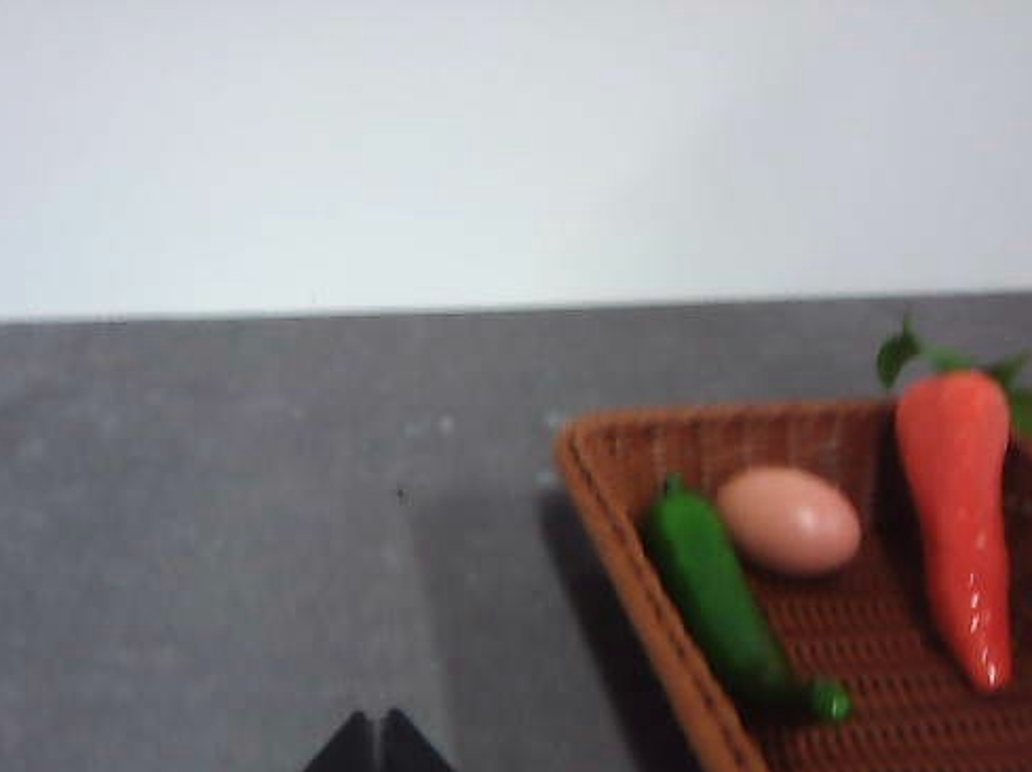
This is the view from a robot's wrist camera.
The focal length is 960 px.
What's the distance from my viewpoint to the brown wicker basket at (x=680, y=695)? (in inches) The camera is 10.8 inches from the brown wicker basket at (x=680, y=695).
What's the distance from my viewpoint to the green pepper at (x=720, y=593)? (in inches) The camera is 14.1 inches from the green pepper at (x=720, y=593).
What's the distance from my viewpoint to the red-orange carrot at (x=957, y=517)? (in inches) The camera is 14.5 inches from the red-orange carrot at (x=957, y=517).
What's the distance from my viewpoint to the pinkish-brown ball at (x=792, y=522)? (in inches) The camera is 15.2 inches from the pinkish-brown ball at (x=792, y=522).
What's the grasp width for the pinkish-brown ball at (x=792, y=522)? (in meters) I'd say 0.045 meters.
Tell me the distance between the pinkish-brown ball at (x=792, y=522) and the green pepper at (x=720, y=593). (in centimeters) They're about 5.6 centimeters apart.
